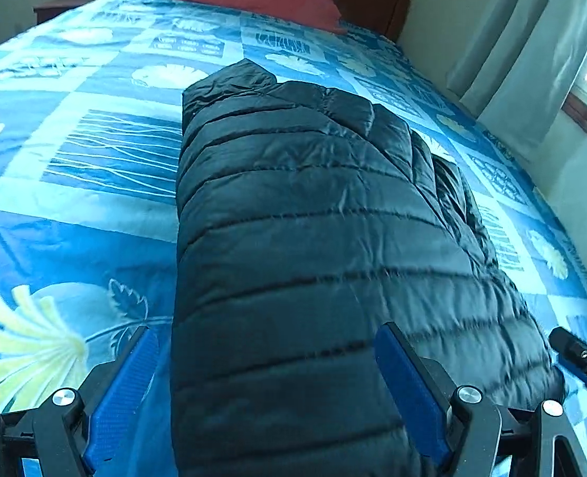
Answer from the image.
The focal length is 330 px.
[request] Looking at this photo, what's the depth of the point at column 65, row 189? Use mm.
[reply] 231 mm or so.
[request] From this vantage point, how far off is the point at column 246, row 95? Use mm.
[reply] The camera is 272 mm from the point at column 246, row 95.
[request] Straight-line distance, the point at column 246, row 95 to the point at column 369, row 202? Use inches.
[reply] It comes to 6.4 in.
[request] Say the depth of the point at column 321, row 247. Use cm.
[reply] Roughly 16.0 cm.
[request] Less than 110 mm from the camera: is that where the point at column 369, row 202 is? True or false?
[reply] False
